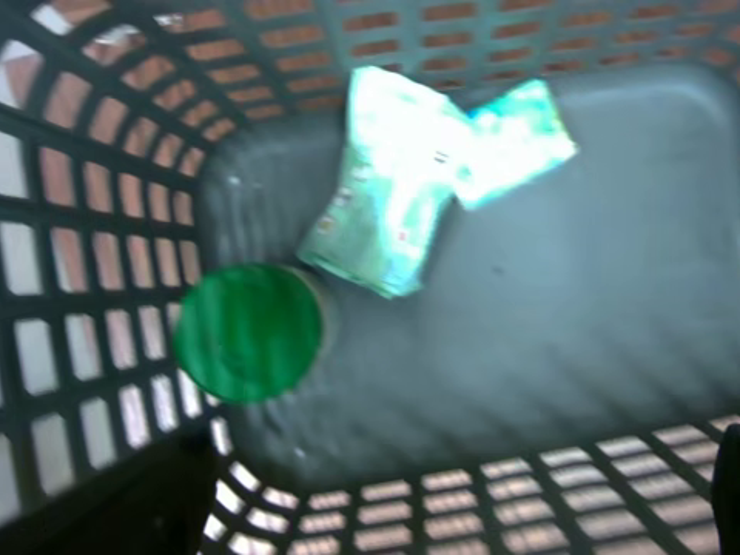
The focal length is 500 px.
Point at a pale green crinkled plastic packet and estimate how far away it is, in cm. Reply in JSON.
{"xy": [412, 136], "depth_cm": 27.7}
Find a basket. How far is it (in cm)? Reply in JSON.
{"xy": [137, 107], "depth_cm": 23.3}
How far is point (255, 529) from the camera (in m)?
0.26
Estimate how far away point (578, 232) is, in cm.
32.7
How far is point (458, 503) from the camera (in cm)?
27.3
